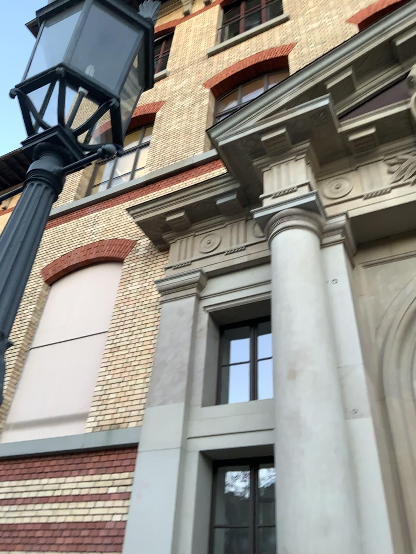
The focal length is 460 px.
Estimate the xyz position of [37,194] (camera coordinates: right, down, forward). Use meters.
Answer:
(-0.56, -0.25, 1.53)

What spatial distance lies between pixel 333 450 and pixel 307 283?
159 centimetres

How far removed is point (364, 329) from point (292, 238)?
121cm

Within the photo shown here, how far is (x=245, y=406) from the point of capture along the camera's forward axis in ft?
15.9

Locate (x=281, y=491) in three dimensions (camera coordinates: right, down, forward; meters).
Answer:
(0.55, 1.62, 3.40)

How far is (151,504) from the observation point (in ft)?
14.9

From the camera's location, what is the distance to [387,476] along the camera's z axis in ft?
12.7

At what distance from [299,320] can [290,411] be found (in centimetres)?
86

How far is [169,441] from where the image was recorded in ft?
16.1

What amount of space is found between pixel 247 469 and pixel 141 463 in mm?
1099

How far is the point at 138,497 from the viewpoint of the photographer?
459 cm

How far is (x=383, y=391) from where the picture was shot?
4309 millimetres

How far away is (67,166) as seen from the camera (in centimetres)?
168

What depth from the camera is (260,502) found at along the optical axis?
4.59 metres

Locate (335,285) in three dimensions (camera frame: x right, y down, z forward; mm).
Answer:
(1298, 143, 4660)

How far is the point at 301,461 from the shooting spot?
343 centimetres
